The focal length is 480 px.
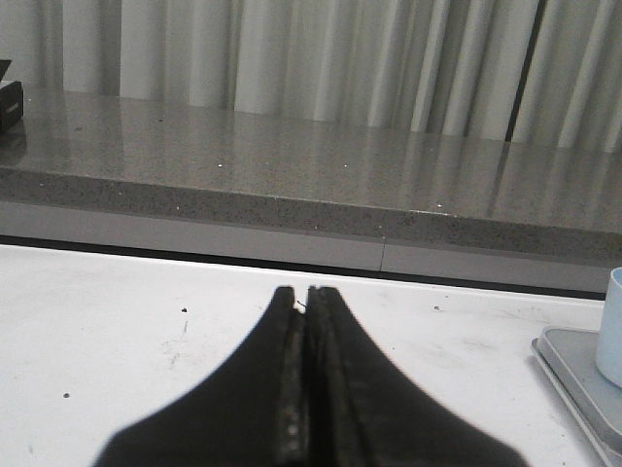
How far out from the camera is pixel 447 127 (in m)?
1.182

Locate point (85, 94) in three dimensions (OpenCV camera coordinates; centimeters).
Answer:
(-52.4, -27.0, 111.0)

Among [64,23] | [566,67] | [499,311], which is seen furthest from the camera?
[566,67]

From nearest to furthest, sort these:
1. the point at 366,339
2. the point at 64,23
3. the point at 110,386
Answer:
the point at 366,339
the point at 110,386
the point at 64,23

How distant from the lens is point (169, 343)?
17.03 inches

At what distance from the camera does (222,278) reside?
0.559 m

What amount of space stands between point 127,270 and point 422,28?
861mm

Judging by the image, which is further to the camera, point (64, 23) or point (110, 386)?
point (64, 23)

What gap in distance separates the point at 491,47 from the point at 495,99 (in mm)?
122

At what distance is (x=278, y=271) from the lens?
59.0 cm

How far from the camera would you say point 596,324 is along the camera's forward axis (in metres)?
0.554

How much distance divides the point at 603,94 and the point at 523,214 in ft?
2.529

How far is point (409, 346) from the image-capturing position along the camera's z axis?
0.471 m

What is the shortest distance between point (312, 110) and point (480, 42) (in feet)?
1.369

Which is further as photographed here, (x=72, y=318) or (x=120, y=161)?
(x=120, y=161)

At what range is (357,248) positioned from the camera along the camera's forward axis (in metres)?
0.597

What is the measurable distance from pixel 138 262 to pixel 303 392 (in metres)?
0.534

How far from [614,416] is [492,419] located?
3.41 inches

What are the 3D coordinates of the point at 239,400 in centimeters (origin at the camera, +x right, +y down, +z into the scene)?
(-1.0, 2.7, 6.9)

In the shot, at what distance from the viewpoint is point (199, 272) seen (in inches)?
22.26

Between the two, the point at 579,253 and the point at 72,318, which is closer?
the point at 72,318

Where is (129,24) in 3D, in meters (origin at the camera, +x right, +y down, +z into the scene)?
(-0.402, -0.412, 1.061)

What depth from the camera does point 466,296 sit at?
58.4cm
